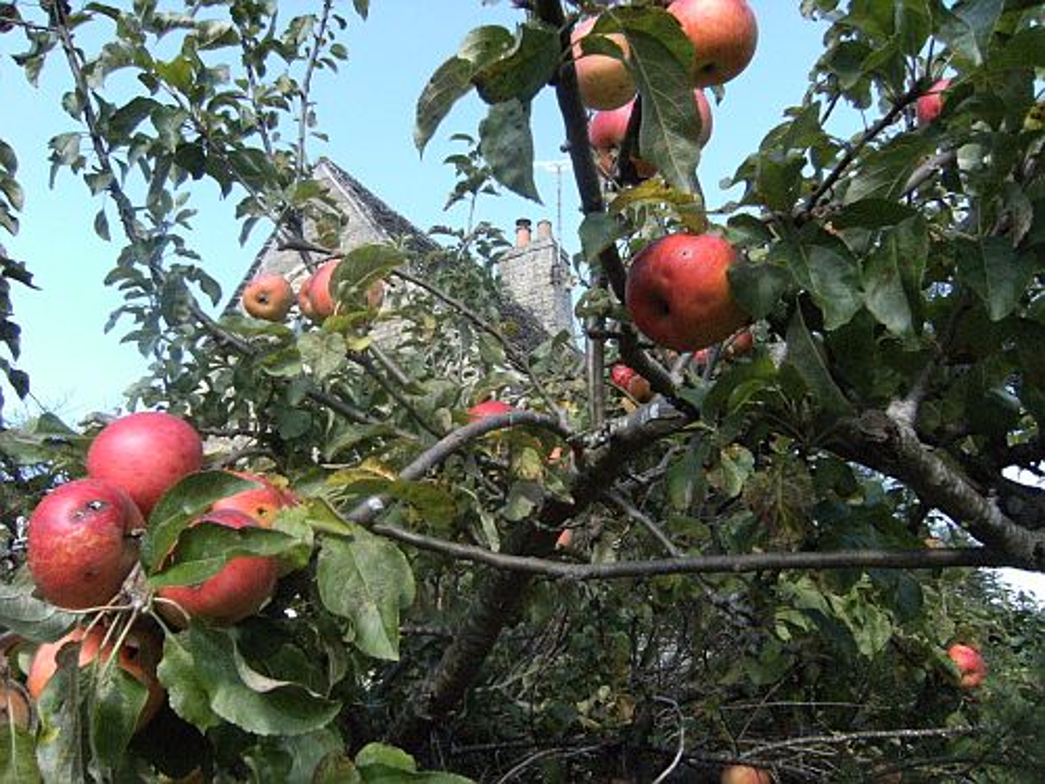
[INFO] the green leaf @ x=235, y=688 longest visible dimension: 91 millimeters
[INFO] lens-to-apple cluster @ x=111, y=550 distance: 909 millimeters
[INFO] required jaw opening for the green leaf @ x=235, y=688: 52 millimeters
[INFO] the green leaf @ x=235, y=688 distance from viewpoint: 855 millimeters
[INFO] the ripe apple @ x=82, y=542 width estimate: 71 millimeters
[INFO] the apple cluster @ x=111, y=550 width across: 174 millimeters
